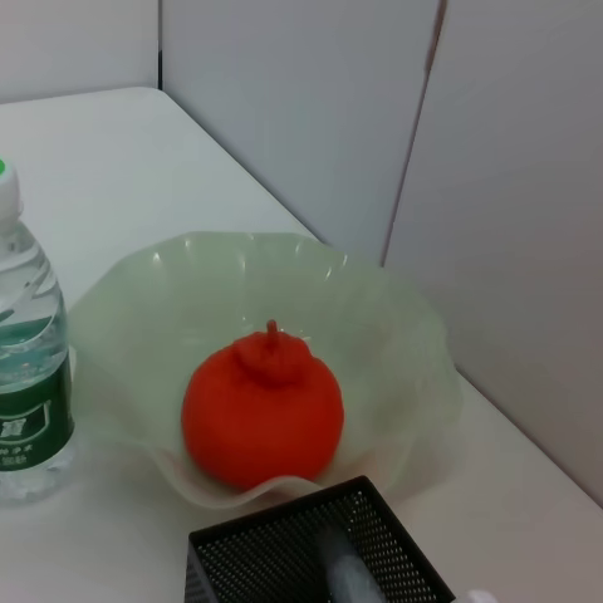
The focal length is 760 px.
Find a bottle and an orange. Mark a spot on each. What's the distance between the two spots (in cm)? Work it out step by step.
Bottle: at (0, 334), depth ≈ 32.7 cm
Orange: at (265, 408), depth ≈ 38.6 cm
Difference across the image ≈ 12.4 cm
Depth difference = 38.6 − 32.7 = 5.9 cm
Distance = √(difference across the image² + depth difference²) = √(12.4² + 5.9²) = 13.7 cm
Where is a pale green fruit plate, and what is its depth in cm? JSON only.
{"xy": [376, 313], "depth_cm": 47.1}
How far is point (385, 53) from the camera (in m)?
0.48
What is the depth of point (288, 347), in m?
0.39
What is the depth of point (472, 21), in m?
0.41
